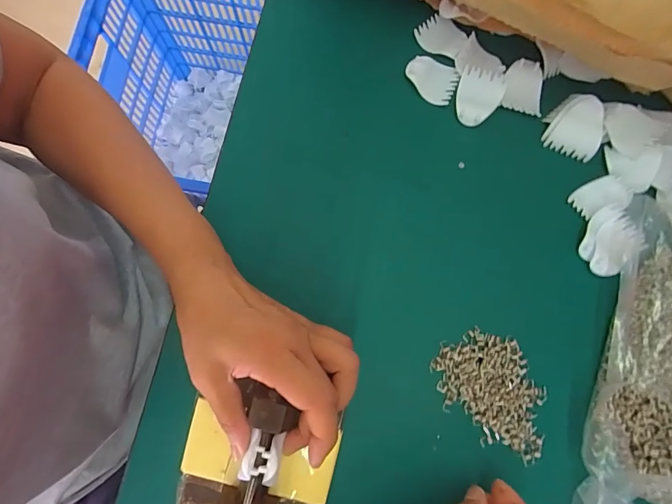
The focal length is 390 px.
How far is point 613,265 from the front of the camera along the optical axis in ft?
1.051

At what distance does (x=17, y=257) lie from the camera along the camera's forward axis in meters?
0.208

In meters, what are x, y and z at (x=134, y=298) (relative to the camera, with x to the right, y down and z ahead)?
(-0.186, 0.043, 0.362)

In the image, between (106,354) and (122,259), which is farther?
(122,259)

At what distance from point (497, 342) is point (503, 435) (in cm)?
6.9

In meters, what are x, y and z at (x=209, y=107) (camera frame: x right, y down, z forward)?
(-0.337, -0.385, 1.040)

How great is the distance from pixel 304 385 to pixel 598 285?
259 millimetres

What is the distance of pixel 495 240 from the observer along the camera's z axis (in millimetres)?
363

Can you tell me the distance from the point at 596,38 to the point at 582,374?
0.257 metres

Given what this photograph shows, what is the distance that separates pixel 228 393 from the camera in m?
0.252

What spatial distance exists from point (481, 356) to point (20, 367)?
11.99 inches

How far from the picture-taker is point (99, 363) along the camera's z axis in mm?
320

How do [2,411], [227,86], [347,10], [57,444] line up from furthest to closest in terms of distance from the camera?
[227,86] → [347,10] → [57,444] → [2,411]

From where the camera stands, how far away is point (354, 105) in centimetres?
37.4

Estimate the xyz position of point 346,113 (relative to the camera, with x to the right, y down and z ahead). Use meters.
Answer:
(0.010, -0.134, 0.378)

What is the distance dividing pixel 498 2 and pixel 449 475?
35.3cm

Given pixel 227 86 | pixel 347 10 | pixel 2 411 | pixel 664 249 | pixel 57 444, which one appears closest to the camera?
pixel 2 411

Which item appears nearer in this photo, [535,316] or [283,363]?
[283,363]

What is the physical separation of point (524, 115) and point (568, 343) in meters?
0.202

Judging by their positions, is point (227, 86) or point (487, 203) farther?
point (227, 86)

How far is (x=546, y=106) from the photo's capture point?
34.9cm

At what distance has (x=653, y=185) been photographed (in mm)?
330

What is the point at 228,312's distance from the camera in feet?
0.825
